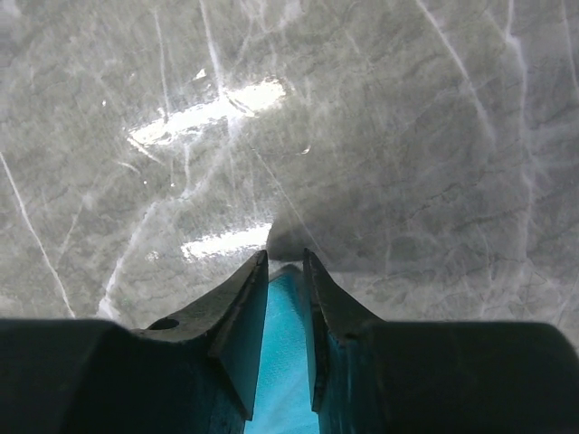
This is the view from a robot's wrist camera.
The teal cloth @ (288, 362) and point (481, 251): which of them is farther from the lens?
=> The teal cloth @ (288, 362) is further.
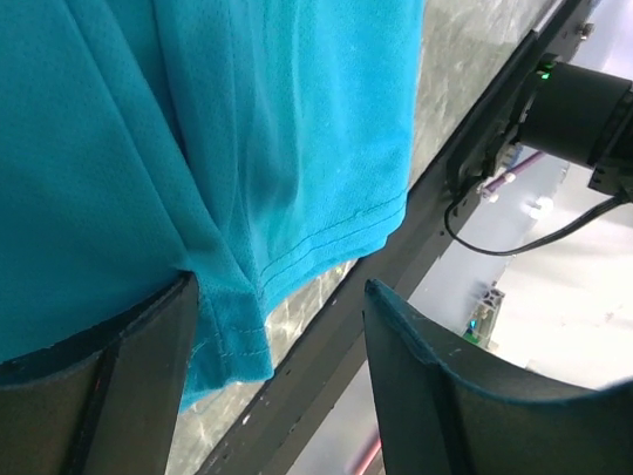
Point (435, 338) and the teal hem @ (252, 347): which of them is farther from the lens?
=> The teal hem @ (252, 347) is further.
